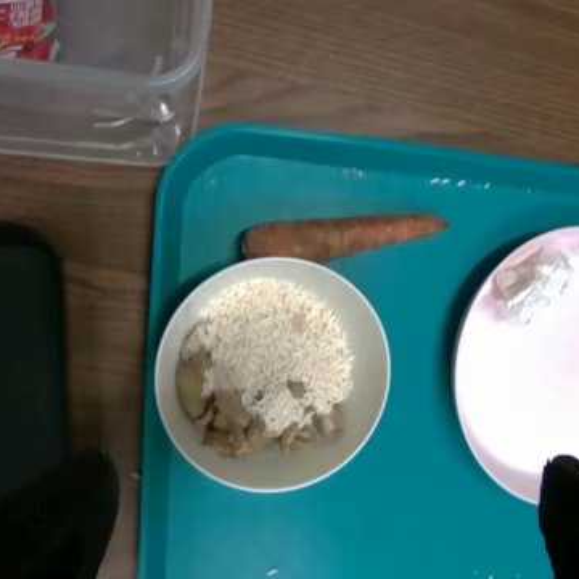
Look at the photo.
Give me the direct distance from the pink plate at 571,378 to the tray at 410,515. approx. 14.5 cm
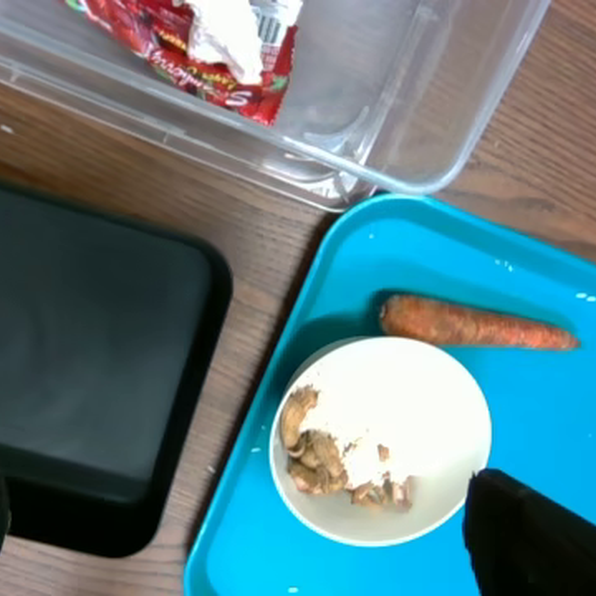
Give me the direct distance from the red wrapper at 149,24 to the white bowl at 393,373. approx. 22.1 cm
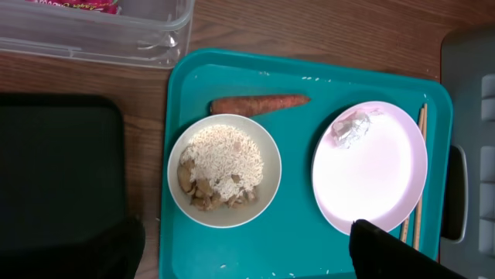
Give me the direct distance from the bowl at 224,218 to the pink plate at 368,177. approx. 21.7 cm
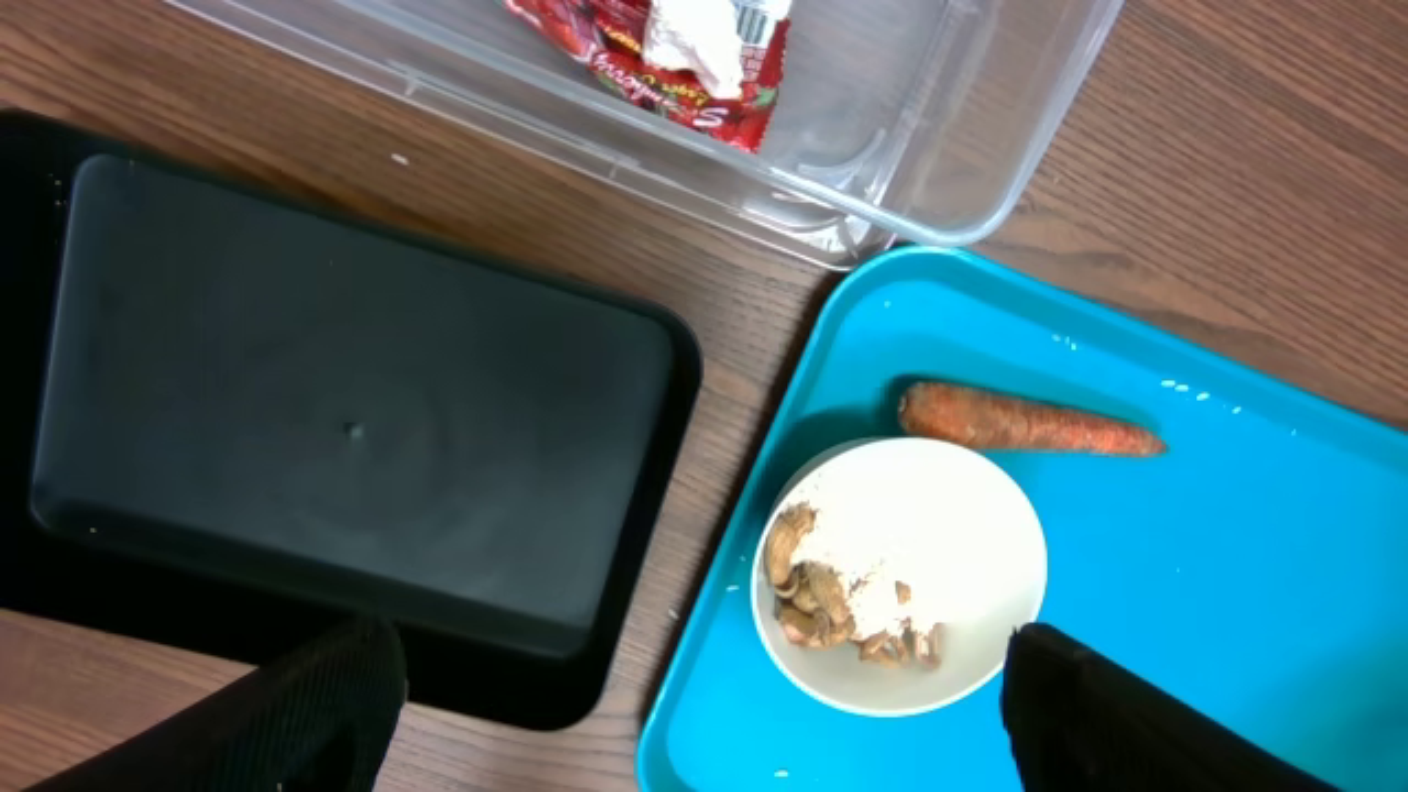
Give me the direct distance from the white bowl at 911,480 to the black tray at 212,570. approx. 31.4 cm
